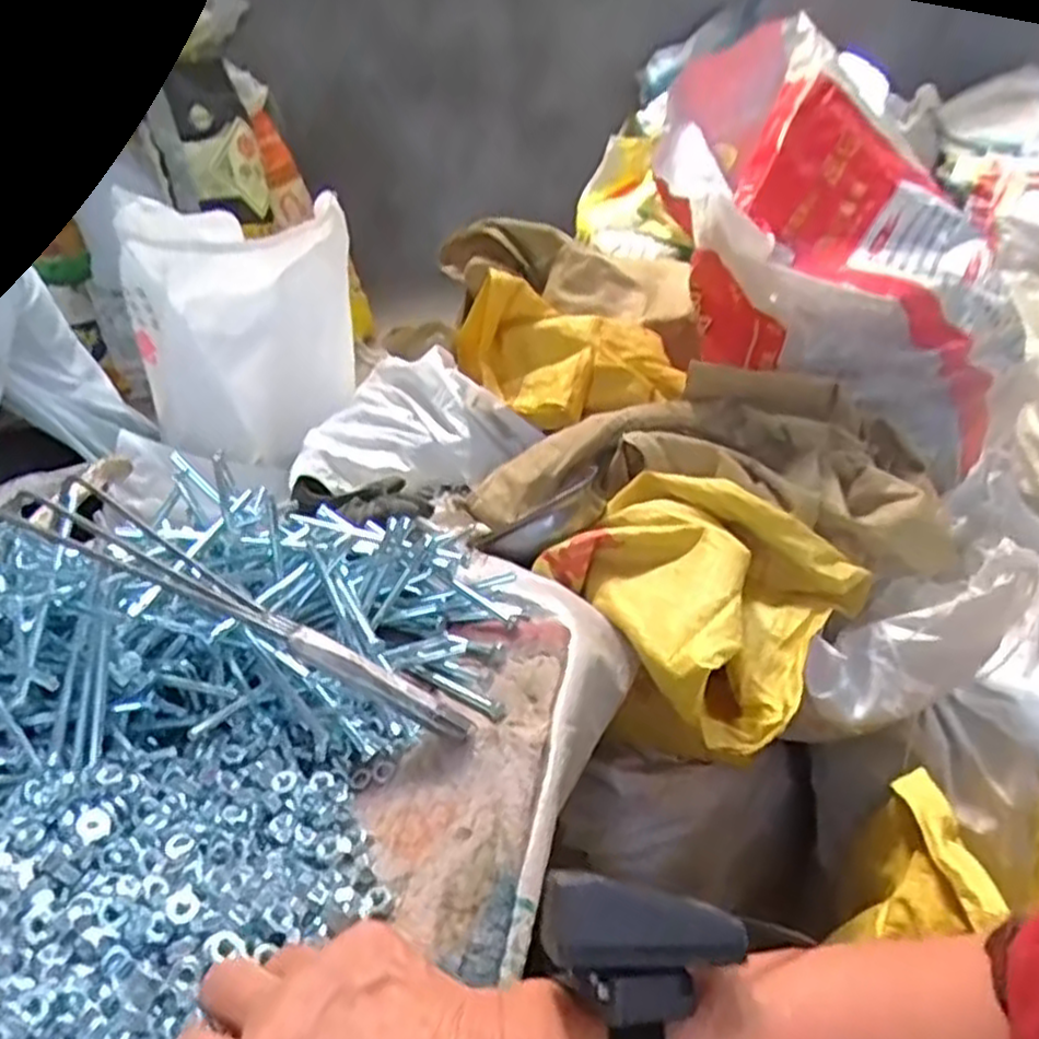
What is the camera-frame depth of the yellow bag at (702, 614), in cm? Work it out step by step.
Edges: (543, 552), (797, 711)
Real span across the line of sight ≈ 22.9 cm
Span in pixels = sqrt((797 - 543)^2 + (711 - 552)^2) = 300 px
Focal length ≈ 810 px
Distance = focal length * real span / span in pixels = 810 * 22.9 / 300 = 61.8 cm
